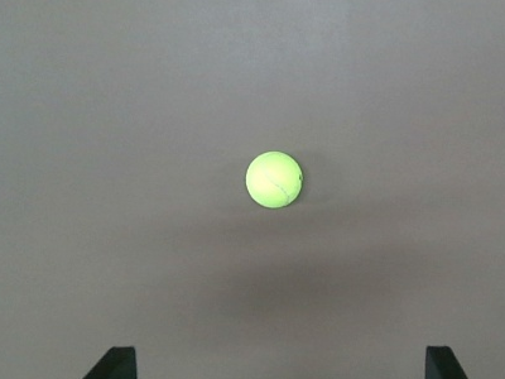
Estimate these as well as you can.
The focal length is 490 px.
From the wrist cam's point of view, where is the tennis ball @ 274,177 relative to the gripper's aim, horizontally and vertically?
1.3 in left, 0.8 in up

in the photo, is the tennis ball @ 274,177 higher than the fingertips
yes

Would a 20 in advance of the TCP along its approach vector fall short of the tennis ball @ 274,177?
no

